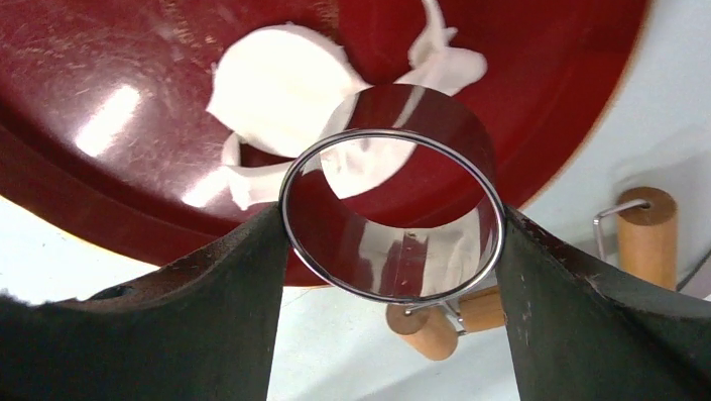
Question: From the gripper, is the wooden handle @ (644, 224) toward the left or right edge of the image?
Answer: right

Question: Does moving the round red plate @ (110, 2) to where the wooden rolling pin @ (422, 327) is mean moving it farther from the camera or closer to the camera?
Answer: farther

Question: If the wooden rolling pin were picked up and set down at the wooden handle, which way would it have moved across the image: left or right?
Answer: right

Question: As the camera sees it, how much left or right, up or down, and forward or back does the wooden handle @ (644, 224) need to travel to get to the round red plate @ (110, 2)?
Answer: 0.245 metres left, then 0.097 metres up, then 0.053 metres back

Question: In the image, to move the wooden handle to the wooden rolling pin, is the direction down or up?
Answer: down

